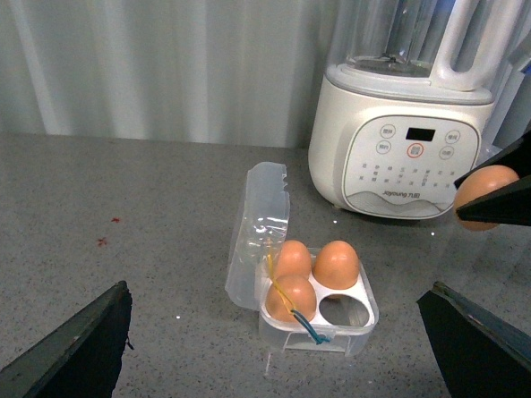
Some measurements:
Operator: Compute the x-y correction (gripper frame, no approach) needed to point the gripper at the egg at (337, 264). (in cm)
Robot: The in-plane displacement from the gripper axis to the egg at (337, 264) amounts to 7.4 cm right and 12.3 cm down.
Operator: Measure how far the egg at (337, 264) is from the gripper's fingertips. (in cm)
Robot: The gap from the gripper tips to the egg at (337, 264) is around 22.8 cm.
